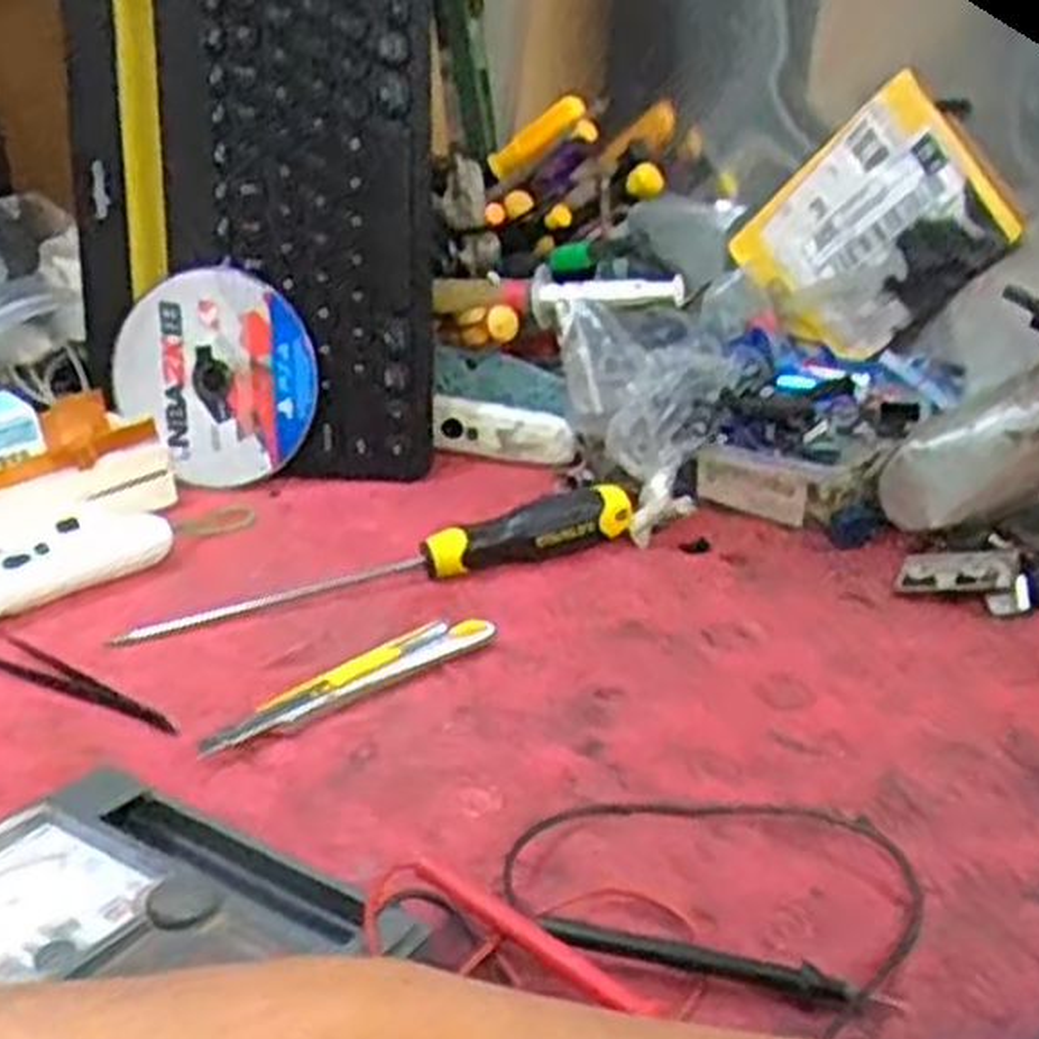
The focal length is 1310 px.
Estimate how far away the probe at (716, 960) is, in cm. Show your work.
Opposite edges: (539, 919), (858, 995)
True size across the line of sight ~ 10.2 cm
Apparent size = sqrt((858 - 539)**2 + (995 - 919)**2) = 328 px
Depth = focal length * true size / apparent size = 1310 * 10.2 / 328 = 40.7 cm
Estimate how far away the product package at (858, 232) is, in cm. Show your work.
Opposite edges: (776, 315), (974, 143)
True size across the line of sight ~ 14.7 cm
Apparent size = sqrt((974 - 776)**2 + (315 - 143)**2) = 262 px
Depth = focal length * true size / apparent size = 1310 * 14.7 / 262 = 73.5 cm
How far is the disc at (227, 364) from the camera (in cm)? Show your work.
Opposite edges: (215, 265), (215, 489)
True size across the line of sight ~ 12.3 cm
Apparent size = 489 - 265 = 224 px
Depth = focal length * true size / apparent size = 1310 * 12.3 / 224 = 71.9 cm
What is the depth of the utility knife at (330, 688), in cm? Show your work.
Opposite edges: (199, 747), (490, 621)
True size across the line of sight ~ 13.2 cm
Apparent size = sqrt((490 - 199)**2 + (747 - 621)**2) = 317 px
Depth = focal length * true size / apparent size = 1310 * 13.2 / 317 = 54.5 cm
